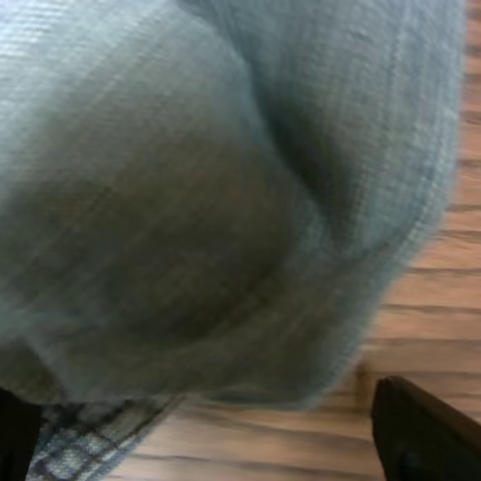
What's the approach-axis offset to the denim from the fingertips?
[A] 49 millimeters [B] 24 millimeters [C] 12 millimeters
[B] 24 millimeters
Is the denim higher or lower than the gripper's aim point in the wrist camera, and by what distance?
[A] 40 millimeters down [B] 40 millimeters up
[B] 40 millimeters up
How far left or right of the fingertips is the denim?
20 millimeters left
